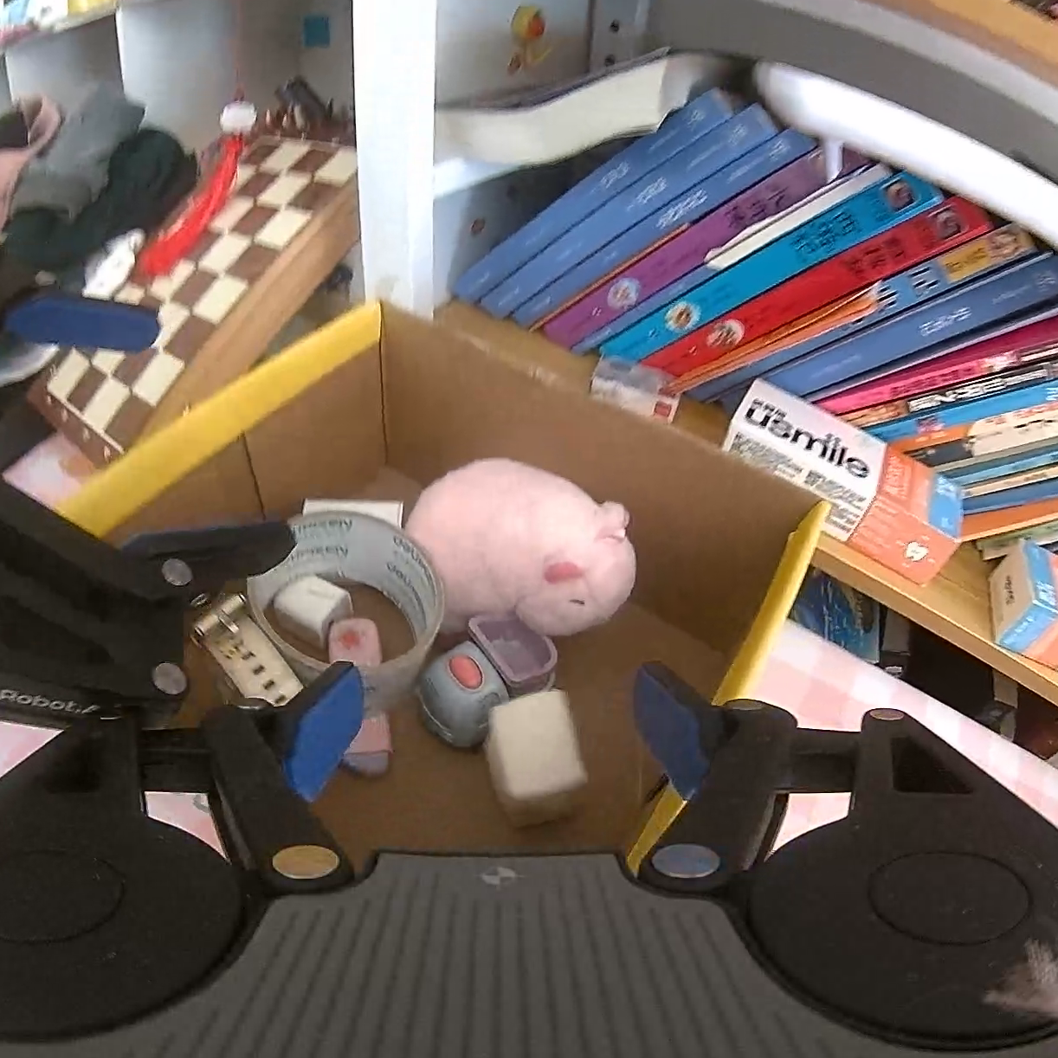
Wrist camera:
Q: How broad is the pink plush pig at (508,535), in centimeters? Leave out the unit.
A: 9.4
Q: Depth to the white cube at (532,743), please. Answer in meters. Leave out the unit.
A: 0.226
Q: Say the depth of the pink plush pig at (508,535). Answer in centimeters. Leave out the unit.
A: 26.4
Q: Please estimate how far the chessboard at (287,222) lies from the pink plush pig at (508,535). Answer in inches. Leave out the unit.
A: 10.3
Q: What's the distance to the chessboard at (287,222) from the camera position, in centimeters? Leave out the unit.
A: 36.7
